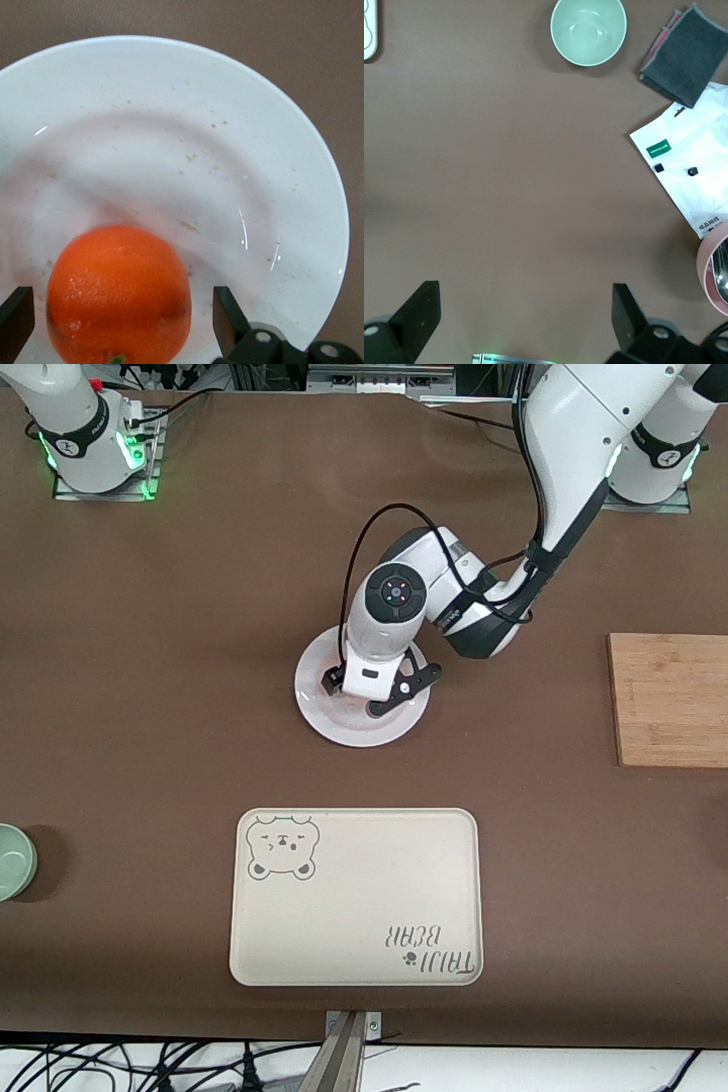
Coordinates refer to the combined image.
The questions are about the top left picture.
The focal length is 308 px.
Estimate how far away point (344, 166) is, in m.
0.178
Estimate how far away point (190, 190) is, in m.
0.167
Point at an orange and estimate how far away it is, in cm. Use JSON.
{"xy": [119, 294], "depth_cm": 13.4}
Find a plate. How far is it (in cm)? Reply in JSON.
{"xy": [149, 126], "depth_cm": 15.8}
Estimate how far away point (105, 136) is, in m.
0.161
